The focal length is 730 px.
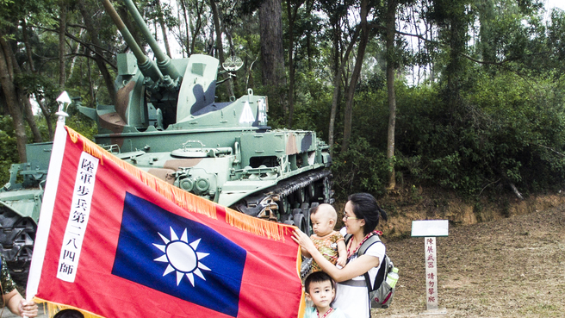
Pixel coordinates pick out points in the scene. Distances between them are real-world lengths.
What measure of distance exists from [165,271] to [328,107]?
47.1ft

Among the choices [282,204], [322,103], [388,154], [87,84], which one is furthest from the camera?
[87,84]

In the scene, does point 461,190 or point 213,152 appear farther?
point 461,190

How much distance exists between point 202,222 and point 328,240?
0.68 m

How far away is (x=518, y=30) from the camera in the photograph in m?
14.5

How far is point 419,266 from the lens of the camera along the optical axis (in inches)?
426

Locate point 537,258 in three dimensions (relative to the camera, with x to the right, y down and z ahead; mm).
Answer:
(3816, 1491, 10405)

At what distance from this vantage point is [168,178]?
25.0ft

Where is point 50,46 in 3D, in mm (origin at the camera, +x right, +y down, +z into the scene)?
(-6891, -3364, 23955)

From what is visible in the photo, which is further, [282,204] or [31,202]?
[282,204]

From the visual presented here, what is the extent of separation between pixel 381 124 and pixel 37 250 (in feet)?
45.9

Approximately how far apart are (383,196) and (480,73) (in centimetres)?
345

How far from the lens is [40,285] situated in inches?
142

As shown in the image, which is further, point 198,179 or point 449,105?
point 449,105

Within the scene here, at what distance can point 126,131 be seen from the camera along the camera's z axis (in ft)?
32.3

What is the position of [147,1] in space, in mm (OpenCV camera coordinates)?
(-3181, -3812, 18929)

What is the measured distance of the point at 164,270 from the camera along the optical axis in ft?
12.8

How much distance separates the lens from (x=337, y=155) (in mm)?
16329

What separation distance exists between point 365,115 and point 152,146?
348 inches

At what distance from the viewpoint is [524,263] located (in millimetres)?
10166

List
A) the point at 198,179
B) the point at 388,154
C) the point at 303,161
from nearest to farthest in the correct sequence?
the point at 198,179, the point at 303,161, the point at 388,154

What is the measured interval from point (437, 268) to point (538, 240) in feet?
8.41

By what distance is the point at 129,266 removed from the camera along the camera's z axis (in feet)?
12.7
